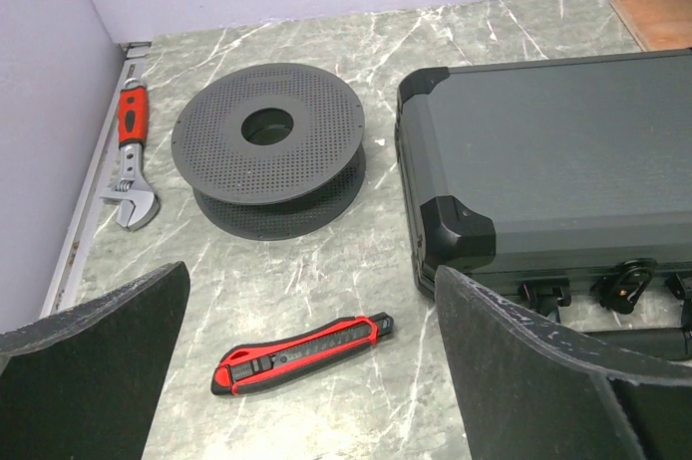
The left-right offset of the dark grey spool seen at (270, 146) with respect to the end effector is 0.05 m to the left.
The arm's lateral step to align the jaws with the red-handled wrench seen at (128, 161) is 0.23 m to the left.
The side of the gripper that the red-black utility knife seen at (303, 350) is on is the left.
